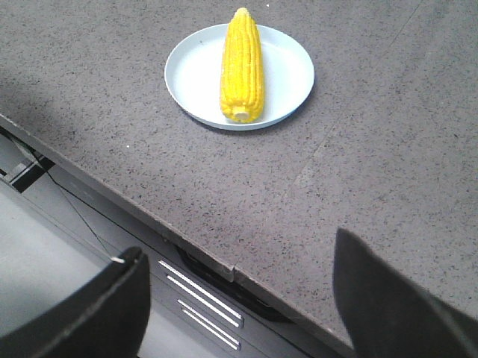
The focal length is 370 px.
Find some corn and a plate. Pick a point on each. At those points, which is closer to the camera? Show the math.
Corn: at (243, 72), depth ≈ 41.1 cm
Plate: at (193, 63), depth ≈ 48.3 cm
Comparison: 41.1 < 48.3
Closer to the camera: corn
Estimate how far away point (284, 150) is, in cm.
41.1
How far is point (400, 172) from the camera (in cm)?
39.6
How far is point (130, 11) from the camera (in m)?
0.551
